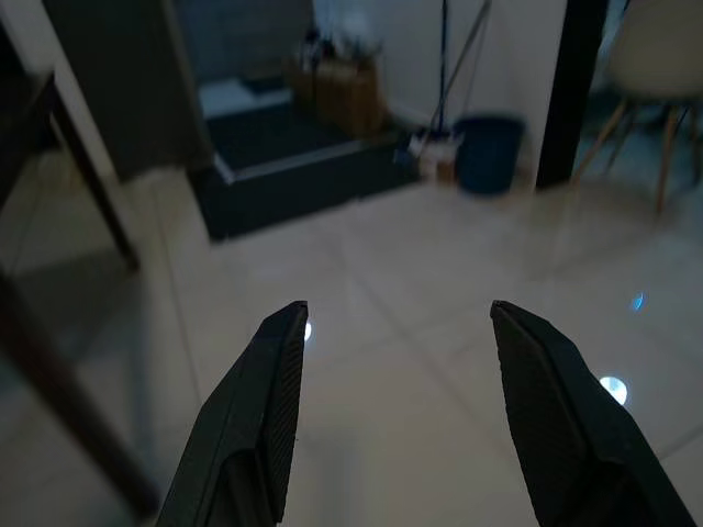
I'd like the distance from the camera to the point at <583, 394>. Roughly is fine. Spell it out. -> seventy-five millimetres
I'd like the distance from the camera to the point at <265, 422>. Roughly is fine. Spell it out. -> seventy-one millimetres
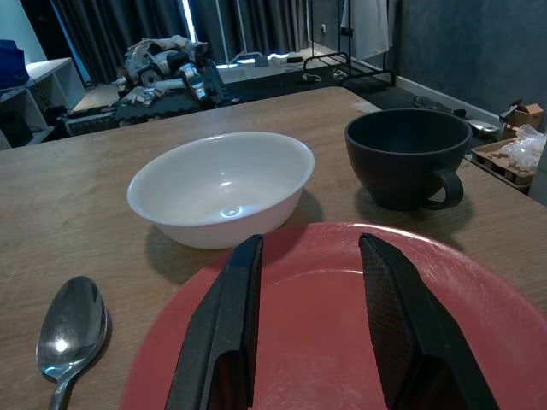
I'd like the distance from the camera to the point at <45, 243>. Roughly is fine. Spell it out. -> three hundred twenty-eight millimetres
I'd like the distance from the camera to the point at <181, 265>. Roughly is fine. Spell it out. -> two hundred seventy-six millimetres
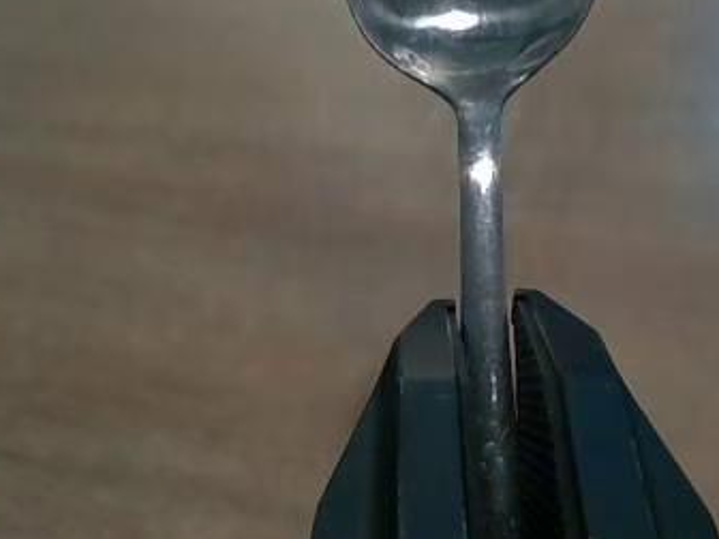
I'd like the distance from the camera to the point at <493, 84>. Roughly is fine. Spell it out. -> one hundred twenty-two millimetres
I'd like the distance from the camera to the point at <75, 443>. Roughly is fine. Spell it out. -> two hundred nineteen millimetres
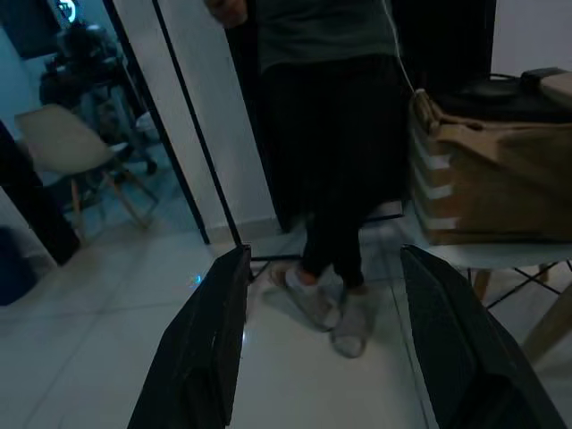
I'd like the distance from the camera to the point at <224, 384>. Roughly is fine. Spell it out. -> seventy-three millimetres
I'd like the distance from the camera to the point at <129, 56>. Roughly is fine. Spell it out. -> one thousand two hundred thirty-three millimetres
